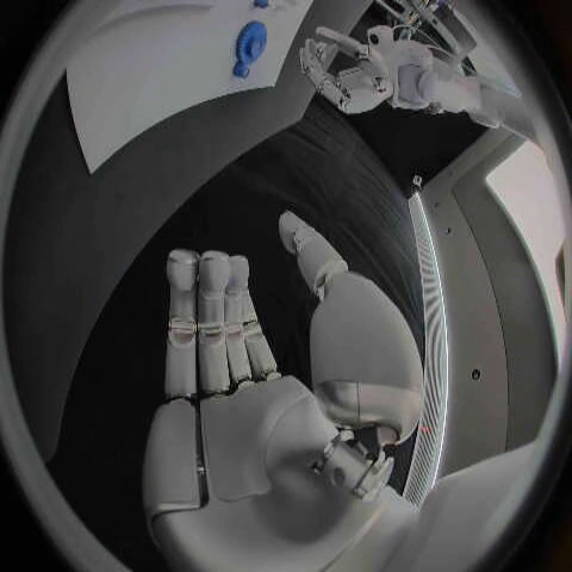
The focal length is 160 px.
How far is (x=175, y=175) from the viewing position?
22.0 centimetres

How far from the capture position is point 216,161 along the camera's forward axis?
311 mm

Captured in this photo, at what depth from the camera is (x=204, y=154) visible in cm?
25.6

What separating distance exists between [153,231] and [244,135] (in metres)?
0.294

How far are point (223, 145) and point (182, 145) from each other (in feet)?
0.423

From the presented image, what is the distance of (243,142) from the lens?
36.2cm

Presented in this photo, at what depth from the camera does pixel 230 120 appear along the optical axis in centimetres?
25.4

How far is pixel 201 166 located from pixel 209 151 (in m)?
0.029

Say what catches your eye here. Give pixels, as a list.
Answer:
- bare palm (244, 417)

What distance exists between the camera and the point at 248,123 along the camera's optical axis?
12.43 inches

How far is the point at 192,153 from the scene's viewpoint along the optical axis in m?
0.222

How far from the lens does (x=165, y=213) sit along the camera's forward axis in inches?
9.89

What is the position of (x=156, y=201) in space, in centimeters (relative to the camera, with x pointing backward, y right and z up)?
(-21.0, -21.4, 11.4)

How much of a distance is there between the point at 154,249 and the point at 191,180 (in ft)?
0.441

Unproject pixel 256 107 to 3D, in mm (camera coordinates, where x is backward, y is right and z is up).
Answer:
(-294, -61, 345)
